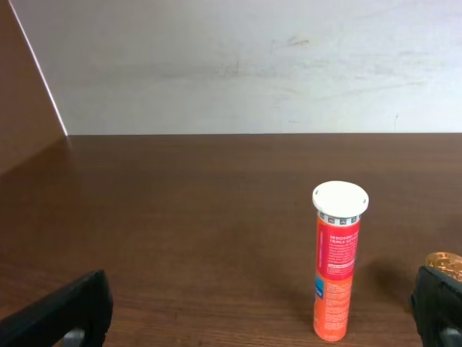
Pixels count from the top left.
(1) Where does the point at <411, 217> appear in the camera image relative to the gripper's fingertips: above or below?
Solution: above
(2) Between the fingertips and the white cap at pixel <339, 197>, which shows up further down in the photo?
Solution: the fingertips
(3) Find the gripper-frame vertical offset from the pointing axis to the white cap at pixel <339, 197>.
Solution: down: 23 mm
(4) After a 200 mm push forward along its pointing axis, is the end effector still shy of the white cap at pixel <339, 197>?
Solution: nope
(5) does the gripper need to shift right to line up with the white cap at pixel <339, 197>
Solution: yep
